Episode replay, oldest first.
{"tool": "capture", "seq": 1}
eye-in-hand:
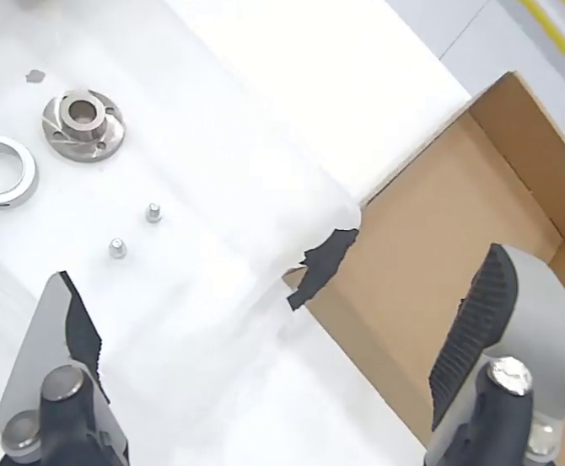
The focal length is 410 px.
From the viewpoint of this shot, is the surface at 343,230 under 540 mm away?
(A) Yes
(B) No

(A)

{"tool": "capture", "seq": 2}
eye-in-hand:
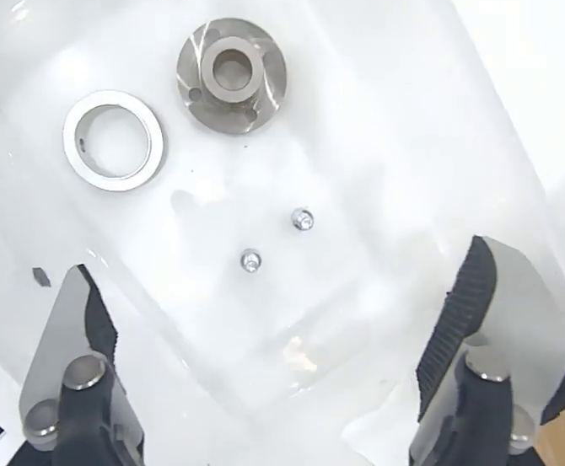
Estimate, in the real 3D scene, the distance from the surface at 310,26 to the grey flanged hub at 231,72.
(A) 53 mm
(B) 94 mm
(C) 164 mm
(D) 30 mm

(A)

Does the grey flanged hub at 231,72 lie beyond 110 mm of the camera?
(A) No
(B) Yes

(B)

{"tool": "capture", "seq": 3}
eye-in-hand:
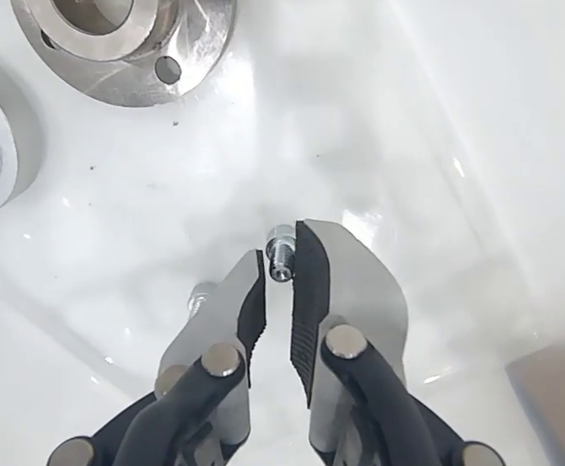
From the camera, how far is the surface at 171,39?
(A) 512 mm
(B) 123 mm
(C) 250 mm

(B)

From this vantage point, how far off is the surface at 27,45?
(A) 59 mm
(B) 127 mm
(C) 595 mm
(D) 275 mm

(B)

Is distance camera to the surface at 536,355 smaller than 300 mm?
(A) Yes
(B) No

(A)

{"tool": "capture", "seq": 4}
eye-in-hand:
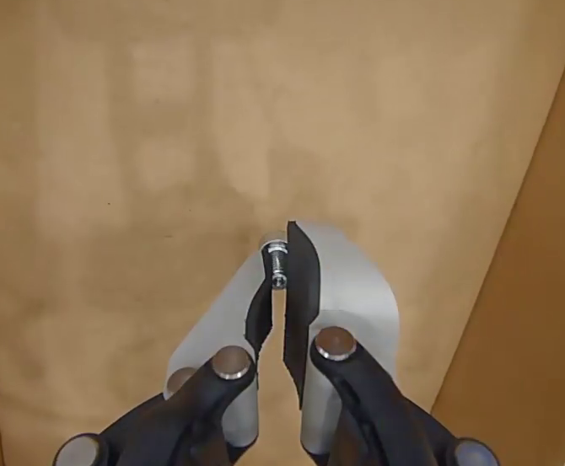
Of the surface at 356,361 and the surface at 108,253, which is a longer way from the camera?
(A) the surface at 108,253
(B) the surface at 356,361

(A)

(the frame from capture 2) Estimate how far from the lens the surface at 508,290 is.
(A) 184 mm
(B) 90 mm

(B)

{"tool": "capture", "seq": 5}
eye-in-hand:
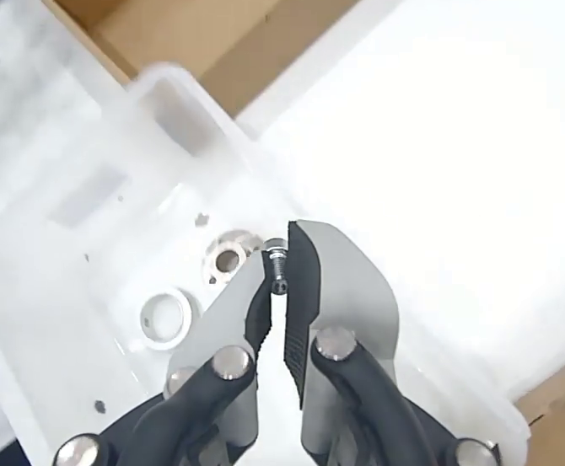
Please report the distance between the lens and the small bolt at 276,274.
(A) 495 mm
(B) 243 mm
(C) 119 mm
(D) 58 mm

(C)

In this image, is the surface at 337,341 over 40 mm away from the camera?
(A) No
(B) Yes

(B)

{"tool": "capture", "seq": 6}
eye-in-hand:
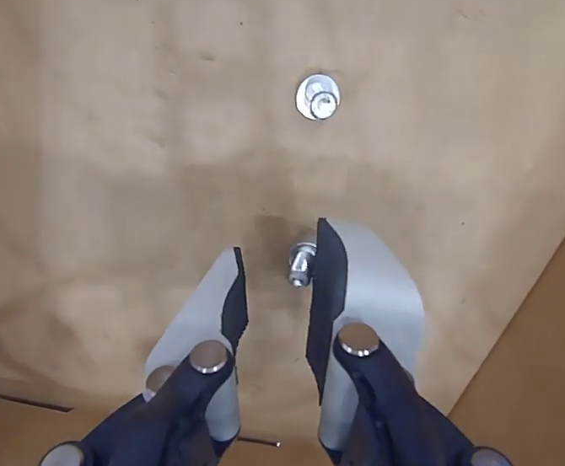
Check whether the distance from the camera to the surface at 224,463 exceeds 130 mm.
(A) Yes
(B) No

(A)

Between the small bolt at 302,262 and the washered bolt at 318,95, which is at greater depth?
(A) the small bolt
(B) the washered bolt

(A)

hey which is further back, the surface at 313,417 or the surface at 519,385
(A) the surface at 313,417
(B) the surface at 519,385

(A)

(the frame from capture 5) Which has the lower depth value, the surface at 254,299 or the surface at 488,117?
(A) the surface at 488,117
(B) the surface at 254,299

(B)

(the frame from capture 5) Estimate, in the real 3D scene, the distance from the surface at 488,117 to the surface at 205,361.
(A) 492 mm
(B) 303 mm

(B)

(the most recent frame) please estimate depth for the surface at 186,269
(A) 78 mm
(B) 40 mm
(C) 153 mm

(C)

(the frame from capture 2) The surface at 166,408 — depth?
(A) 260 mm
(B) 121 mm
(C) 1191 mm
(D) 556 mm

(A)

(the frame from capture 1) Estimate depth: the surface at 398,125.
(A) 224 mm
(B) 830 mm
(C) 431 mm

(C)

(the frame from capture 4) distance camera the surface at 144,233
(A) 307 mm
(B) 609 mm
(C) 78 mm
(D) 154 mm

(D)

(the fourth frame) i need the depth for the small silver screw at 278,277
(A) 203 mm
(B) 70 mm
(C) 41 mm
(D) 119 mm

(D)

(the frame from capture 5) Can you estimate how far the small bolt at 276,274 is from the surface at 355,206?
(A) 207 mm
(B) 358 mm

(A)

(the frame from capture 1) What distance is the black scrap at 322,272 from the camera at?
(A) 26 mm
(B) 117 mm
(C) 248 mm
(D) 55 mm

(C)

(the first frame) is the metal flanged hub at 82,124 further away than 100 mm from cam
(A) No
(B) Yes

(B)

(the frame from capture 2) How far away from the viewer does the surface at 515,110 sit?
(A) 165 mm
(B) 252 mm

(B)

